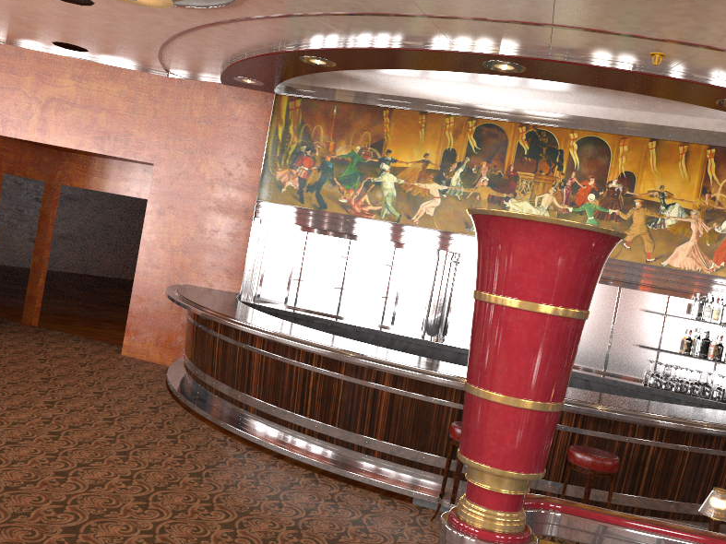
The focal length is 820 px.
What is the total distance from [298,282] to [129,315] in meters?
2.20

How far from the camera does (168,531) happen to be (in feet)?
16.0

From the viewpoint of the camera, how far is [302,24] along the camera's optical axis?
673 cm

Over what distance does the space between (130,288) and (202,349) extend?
11.7 meters

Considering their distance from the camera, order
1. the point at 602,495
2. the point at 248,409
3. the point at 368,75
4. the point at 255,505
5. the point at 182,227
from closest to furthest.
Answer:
1. the point at 255,505
2. the point at 602,495
3. the point at 248,409
4. the point at 368,75
5. the point at 182,227

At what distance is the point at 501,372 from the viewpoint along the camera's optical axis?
1.94 metres

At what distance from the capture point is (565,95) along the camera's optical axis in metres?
8.63

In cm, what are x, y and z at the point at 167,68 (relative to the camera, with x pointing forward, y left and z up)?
(987, 239, 248)

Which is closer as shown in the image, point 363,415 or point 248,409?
point 363,415

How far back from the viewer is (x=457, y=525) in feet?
6.58

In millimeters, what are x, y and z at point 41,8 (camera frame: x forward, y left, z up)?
(7759, 3101, 2544)

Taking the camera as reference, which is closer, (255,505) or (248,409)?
(255,505)

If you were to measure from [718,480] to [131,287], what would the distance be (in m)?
15.4

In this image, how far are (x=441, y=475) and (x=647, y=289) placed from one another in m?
3.78

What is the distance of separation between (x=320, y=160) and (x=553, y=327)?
813cm

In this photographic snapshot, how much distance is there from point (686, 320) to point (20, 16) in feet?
25.1

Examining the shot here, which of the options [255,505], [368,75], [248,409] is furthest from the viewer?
[368,75]

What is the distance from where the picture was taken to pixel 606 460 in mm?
5634

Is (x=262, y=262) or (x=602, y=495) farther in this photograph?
(x=262, y=262)

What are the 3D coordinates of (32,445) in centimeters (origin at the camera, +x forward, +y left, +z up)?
(599, 245, -129)

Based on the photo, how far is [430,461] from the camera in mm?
6452

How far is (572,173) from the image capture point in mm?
9013

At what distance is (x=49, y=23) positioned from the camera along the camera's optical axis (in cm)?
839
